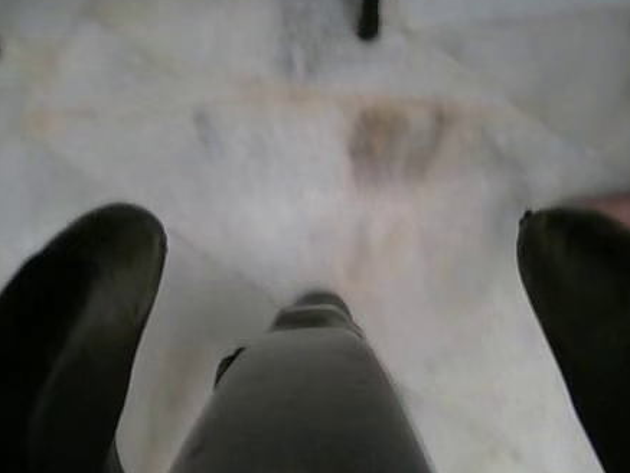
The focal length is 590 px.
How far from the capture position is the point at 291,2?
0.605 metres

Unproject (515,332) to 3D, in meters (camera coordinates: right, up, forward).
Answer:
(0.204, -0.098, 0.599)

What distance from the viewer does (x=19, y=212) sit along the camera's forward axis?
601 millimetres

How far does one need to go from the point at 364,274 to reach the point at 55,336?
1.781 feet

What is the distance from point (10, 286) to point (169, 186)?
547 millimetres

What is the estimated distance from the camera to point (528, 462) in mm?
599

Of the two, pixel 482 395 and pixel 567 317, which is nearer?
pixel 567 317

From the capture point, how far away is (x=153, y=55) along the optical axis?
603 millimetres

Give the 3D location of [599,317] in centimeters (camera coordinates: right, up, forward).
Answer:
(3.7, -1.1, 7.8)

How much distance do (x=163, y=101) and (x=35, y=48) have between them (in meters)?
0.146

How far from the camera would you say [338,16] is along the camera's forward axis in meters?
0.606

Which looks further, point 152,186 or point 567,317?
point 152,186

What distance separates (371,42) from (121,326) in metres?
0.573

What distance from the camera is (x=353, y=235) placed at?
1.965ft

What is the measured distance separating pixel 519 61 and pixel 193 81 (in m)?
0.335

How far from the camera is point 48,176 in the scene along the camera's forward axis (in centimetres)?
60.2

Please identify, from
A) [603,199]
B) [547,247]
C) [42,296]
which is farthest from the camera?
[603,199]

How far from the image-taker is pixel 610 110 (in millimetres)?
604

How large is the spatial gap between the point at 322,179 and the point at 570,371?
0.518 metres

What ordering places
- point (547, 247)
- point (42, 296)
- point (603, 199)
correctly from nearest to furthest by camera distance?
1. point (42, 296)
2. point (547, 247)
3. point (603, 199)

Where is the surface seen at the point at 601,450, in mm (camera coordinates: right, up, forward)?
(40, -30, 82)

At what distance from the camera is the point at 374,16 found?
576 mm
